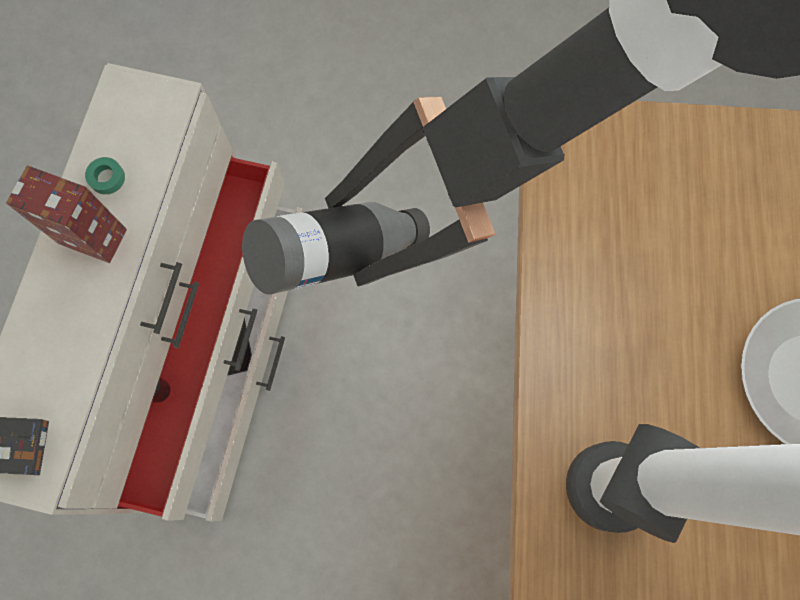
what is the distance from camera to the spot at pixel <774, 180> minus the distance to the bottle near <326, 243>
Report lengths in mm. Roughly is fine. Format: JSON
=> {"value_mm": 435}
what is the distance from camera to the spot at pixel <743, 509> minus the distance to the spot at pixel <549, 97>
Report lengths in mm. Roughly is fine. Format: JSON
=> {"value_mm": 124}
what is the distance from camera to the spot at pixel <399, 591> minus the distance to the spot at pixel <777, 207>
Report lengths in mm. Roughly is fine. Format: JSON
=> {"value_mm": 736}
